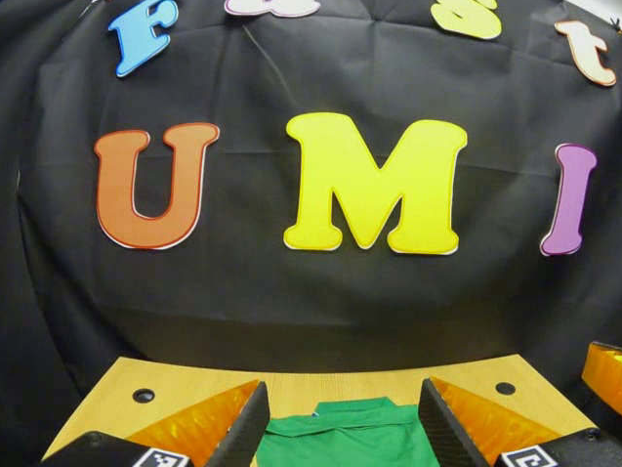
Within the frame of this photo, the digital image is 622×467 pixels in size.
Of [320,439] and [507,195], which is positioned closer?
[320,439]

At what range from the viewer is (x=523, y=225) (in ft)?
1.87

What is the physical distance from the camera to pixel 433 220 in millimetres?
570

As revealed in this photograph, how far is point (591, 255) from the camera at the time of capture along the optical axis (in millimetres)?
558

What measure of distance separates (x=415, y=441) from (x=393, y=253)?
0.41 meters

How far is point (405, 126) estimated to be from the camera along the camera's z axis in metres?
0.56

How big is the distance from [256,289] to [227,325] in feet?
0.38

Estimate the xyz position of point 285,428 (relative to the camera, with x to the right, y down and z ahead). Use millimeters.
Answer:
(-58, 395, 462)

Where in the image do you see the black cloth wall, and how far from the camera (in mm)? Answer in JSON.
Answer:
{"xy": [351, 295], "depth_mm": 590}

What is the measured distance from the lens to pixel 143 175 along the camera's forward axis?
0.59 metres

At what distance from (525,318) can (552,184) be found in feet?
1.25

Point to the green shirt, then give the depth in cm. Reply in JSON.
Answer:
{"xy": [348, 462], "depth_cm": 37.4}

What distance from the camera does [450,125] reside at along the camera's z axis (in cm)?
55.4

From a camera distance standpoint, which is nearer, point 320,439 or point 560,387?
point 320,439

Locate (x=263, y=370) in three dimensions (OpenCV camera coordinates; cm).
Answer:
(-11.5, 34.3, 63.2)

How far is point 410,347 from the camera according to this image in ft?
2.03

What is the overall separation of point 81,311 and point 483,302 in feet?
3.21

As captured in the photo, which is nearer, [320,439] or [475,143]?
[320,439]

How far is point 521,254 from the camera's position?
1.904 feet
